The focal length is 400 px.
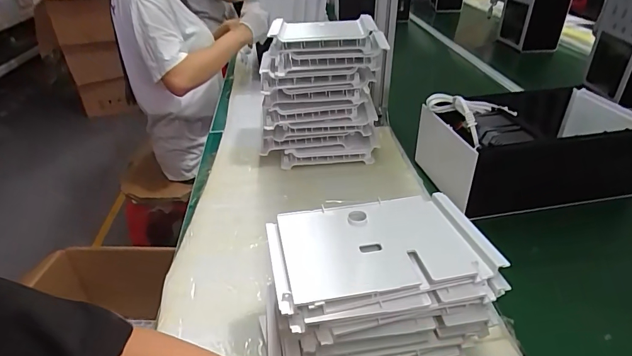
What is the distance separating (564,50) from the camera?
1518 mm

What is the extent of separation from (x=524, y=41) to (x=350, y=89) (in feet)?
3.309

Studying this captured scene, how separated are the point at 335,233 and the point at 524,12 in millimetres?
1348

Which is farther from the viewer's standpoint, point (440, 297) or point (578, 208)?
point (578, 208)

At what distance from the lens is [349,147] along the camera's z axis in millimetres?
806

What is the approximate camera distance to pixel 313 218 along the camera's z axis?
0.427m

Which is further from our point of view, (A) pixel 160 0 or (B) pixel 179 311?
(A) pixel 160 0

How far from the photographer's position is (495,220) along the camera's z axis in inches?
26.56

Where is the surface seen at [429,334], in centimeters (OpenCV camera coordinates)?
(11.1, 15.3, 38.7)

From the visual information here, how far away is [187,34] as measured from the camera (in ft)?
3.879

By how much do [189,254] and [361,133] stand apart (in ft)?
1.291

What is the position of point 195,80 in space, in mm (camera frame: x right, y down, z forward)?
(-341, -273, 1151)

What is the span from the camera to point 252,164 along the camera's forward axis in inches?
32.88

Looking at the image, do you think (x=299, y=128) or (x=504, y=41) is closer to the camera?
(x=299, y=128)

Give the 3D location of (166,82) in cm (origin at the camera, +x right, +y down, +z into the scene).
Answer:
(-38.4, -24.5, 104.6)

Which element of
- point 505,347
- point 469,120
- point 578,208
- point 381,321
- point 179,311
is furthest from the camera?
point 578,208

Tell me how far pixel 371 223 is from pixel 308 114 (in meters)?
0.396

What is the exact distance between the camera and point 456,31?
216.1 centimetres

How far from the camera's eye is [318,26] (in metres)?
0.799

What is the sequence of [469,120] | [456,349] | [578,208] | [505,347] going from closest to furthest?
[456,349] → [505,347] → [469,120] → [578,208]

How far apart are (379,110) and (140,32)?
24.80 inches

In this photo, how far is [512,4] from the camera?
5.287 feet

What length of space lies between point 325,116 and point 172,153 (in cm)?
69.1
